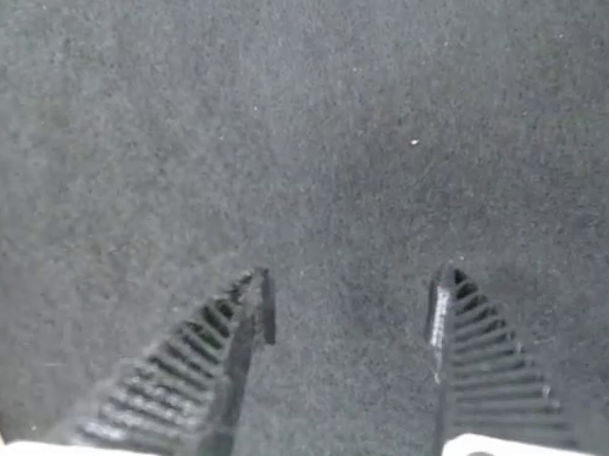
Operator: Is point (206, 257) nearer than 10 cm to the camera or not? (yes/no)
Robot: no
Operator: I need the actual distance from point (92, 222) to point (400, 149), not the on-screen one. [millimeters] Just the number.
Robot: 87
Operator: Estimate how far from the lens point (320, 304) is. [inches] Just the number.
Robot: 6.0
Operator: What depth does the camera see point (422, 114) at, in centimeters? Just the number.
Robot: 14.1
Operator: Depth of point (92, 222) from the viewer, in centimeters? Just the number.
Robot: 15.5
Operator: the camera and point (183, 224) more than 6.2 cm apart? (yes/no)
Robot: yes
